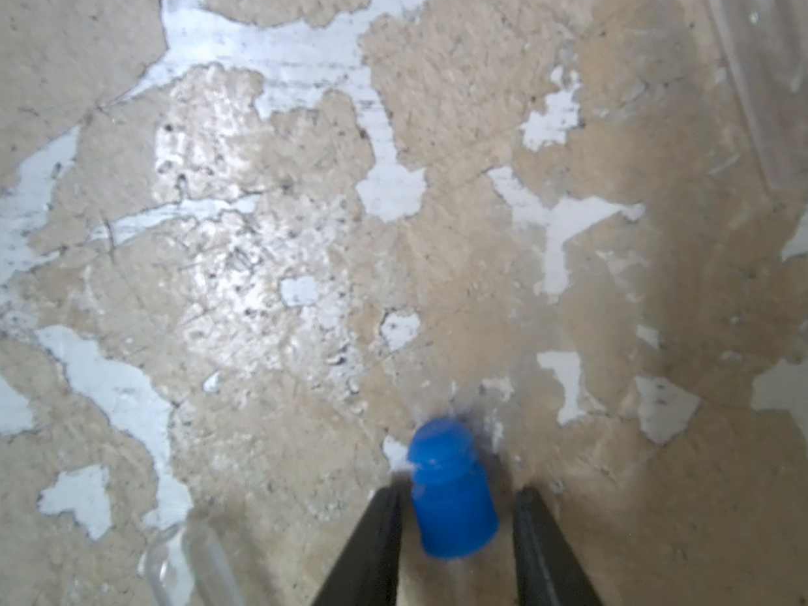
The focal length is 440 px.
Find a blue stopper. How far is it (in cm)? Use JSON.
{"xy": [456, 515], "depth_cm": 8.6}
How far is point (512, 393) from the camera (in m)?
0.10
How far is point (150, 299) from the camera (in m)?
0.09
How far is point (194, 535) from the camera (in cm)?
9.6
